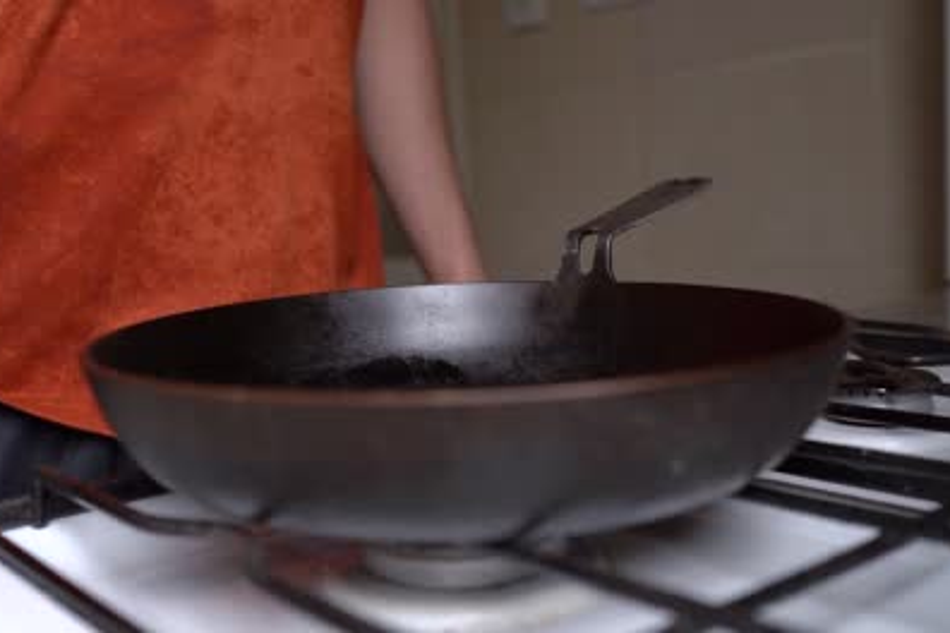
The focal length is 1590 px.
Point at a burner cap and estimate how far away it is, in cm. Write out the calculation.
Pixel: (886, 387)
Edges: (838, 382), (934, 392)
Size in pixels = √((934 − 838)² + (392 − 382)²) = 97 px
Real size ≈ 5.3 cm
Depth = focal length × real size / size in pixels = 1590 × 5.3 / 97 = 86.9 cm
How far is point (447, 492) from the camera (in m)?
0.580
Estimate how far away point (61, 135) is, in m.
1.054
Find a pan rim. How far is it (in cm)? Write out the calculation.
Pixel: (464, 396)
Edges: (89, 375), (845, 339)
Size in pixels = √((845 − 89)² + (375 − 339)²) = 757 px
Real size ≈ 26.8 cm
Depth = focal length × real size / size in pixels = 1590 × 26.8 / 757 = 56.3 cm
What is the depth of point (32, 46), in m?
1.037
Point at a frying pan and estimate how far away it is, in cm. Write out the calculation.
Pixel: (473, 396)
Edges: (106, 418), (833, 375)
Size in pixels = √((833 − 106)² + (418 − 375)²) = 728 px
Real size ≈ 27.4 cm
Depth = focal length × real size / size in pixels = 1590 × 27.4 / 728 = 59.8 cm
